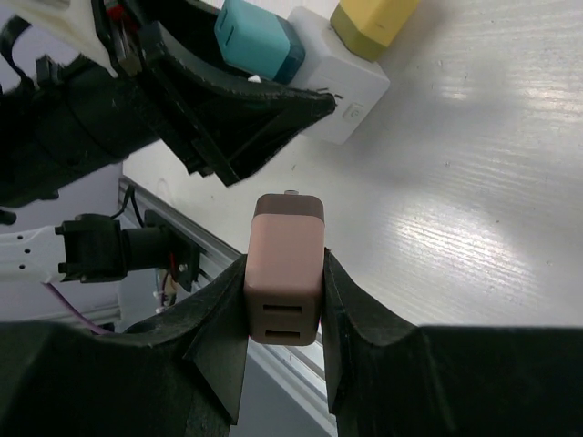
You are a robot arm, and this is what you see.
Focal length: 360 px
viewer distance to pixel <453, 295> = 8.6 inches
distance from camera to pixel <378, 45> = 8.6 inches
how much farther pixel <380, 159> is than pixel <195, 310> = 6.8 inches
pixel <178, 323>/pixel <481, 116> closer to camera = pixel <178, 323>
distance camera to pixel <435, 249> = 8.9 inches
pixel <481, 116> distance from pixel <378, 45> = 3.0 inches
